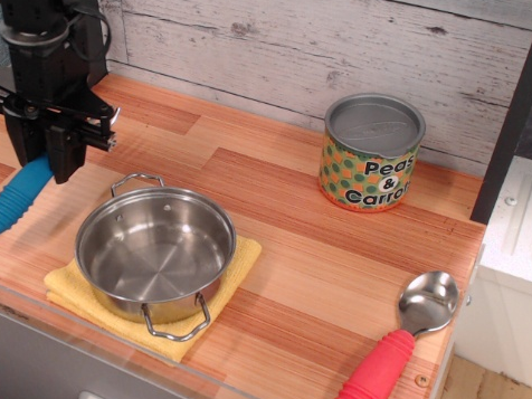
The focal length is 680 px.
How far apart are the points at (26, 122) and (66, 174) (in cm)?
4.4
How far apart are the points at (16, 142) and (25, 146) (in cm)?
0.7
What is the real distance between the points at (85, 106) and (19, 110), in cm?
5.2
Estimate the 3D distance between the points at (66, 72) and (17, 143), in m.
0.07
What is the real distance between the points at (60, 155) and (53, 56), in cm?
6.9
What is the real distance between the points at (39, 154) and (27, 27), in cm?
11.3
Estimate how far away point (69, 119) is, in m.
0.44
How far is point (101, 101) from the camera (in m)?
0.43
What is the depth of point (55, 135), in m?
0.44
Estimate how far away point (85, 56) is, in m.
0.45
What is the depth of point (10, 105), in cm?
44.8
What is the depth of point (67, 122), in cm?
43.8
